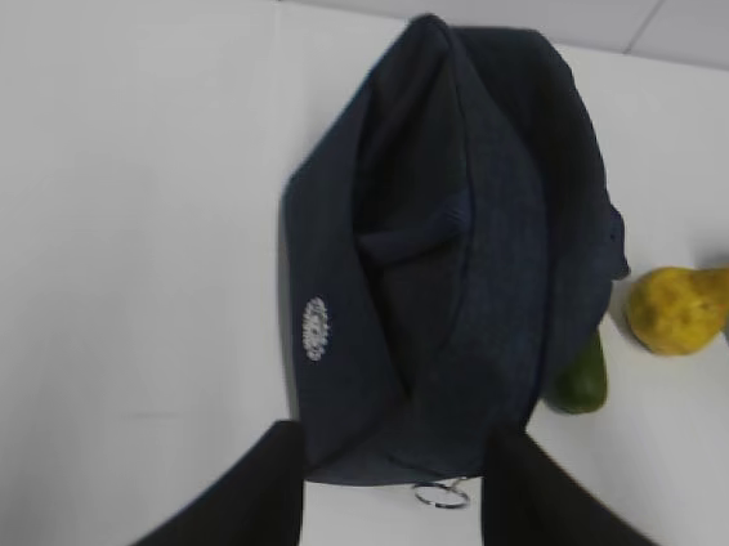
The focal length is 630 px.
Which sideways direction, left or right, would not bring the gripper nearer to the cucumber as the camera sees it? left
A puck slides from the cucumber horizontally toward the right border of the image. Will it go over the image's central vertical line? no
